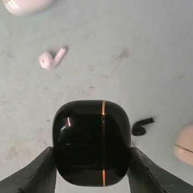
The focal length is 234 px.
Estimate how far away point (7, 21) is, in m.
0.248
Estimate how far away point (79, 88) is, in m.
0.265
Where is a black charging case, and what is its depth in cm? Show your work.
Position in the image: (92, 143)
Endpoints: (91, 100), (91, 186)
Span in pixels = 186 - 100 = 86 px
Physical span: about 5.0 cm
Distance = focal length * physical span / span in pixels = 234 * 5.0 / 86 = 13.6 cm
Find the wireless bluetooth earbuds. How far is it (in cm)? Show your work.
Position in the image: (47, 61)
Endpoints: (39, 63), (65, 55)
Span in pixels = sqrt((65 - 39)^2 + (63 - 55)^2) = 27 px
Physical span: about 3.0 cm
Distance = focal length * physical span / span in pixels = 234 * 3.0 / 27 = 26.0 cm
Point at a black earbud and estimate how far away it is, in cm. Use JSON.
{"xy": [139, 124], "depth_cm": 27.1}
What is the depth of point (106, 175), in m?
0.131
